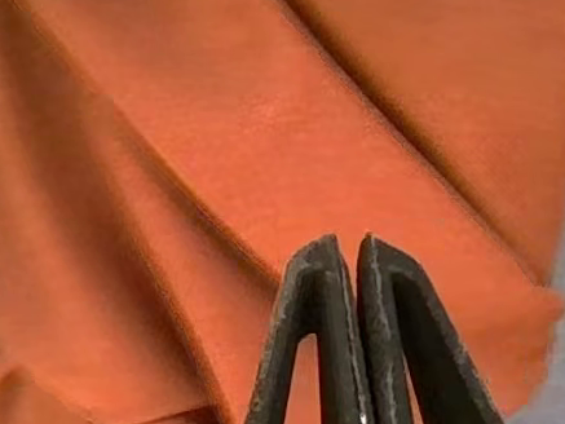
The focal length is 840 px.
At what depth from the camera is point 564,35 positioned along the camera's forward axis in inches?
8.13

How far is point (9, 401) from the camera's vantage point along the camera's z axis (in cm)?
21.7

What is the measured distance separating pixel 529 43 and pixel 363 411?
0.140m

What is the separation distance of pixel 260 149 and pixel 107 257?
4.8 cm

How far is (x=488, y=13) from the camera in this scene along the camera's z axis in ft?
0.666

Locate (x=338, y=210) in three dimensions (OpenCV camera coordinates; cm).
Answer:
(1.3, 0.0, 19.2)

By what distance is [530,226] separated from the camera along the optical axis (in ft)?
0.688

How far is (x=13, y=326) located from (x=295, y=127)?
8.7 cm

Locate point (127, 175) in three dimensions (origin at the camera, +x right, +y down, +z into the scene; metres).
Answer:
(-0.038, -0.009, 0.203)

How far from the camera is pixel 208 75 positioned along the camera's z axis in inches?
7.60

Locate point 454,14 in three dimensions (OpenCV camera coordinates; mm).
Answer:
(41, -47, 202)

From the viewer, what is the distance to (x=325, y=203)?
192mm

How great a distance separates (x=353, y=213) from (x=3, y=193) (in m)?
0.088

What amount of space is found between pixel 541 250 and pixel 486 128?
0.123ft

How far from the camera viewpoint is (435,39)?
0.201 metres

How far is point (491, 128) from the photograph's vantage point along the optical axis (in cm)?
20.2

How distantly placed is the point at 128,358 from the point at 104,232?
0.032 m

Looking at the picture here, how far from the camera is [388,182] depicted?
19.1 centimetres
